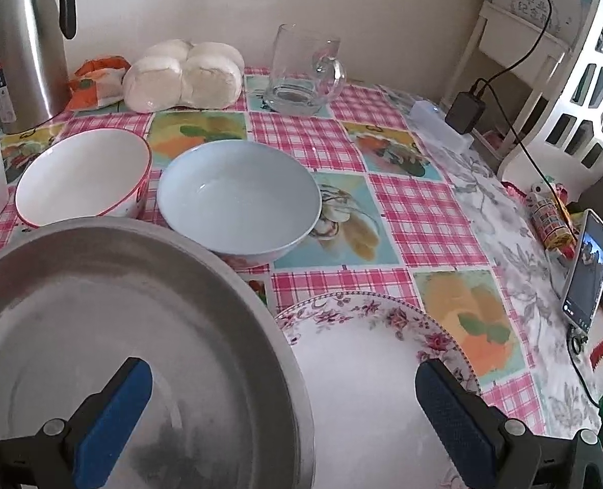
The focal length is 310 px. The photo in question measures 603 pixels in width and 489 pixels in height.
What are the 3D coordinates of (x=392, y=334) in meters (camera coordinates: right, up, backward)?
(0.067, -0.065, -0.216)

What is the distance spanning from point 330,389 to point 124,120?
369 millimetres

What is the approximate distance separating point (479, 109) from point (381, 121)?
16.7cm

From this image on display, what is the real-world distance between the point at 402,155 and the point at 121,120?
362 millimetres

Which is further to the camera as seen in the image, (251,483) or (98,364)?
(98,364)

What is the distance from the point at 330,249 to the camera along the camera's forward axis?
266mm

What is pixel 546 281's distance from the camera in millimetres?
326

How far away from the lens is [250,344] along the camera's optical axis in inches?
5.53

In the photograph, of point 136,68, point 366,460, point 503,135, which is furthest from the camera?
point 503,135

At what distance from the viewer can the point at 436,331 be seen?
208mm

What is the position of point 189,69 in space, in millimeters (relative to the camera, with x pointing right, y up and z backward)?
(-127, 211, -312)

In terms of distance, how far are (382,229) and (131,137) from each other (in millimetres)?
239

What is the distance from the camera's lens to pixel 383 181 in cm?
34.4

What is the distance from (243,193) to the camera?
0.794ft

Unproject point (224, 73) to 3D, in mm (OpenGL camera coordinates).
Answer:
(-88, 206, -325)

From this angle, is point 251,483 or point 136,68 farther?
point 136,68

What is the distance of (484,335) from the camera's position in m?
0.249

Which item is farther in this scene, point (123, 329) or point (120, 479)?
point (123, 329)

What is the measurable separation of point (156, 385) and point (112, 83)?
38.6cm

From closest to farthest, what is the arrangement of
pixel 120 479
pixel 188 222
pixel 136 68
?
pixel 120 479
pixel 188 222
pixel 136 68

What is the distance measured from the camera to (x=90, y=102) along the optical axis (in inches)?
12.17

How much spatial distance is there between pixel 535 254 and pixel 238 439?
0.446 metres

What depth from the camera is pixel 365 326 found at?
0.215 meters
